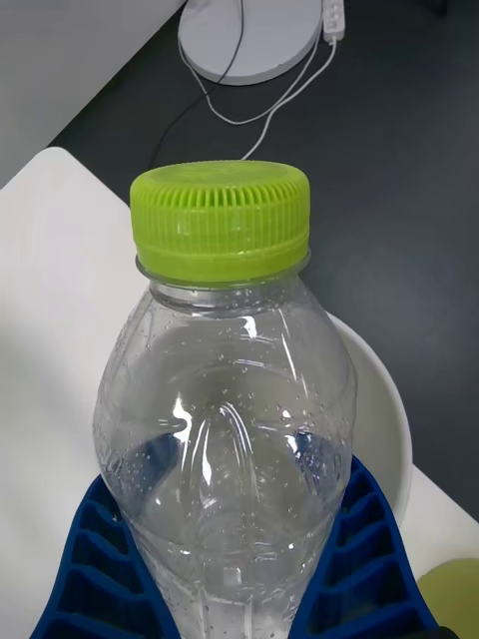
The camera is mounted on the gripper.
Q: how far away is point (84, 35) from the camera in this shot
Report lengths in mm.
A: 1376 millimetres
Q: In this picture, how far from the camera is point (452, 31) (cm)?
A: 138.1 centimetres
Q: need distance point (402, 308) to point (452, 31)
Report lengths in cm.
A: 104.9 centimetres
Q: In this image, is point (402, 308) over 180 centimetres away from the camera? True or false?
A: false
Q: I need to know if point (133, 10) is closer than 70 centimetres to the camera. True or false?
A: false
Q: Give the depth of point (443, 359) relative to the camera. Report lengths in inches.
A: 43.9 inches
